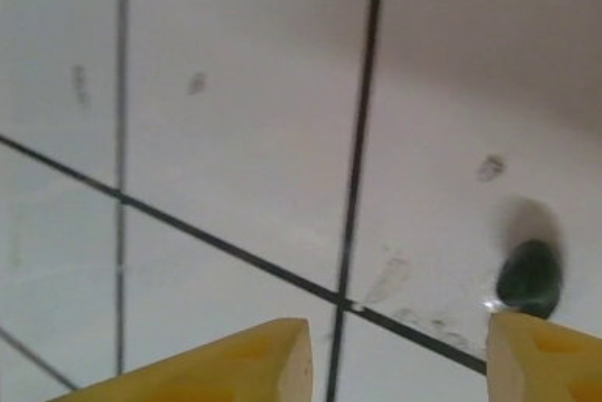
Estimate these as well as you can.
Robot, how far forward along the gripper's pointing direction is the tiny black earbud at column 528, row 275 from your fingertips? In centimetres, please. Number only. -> 3.7
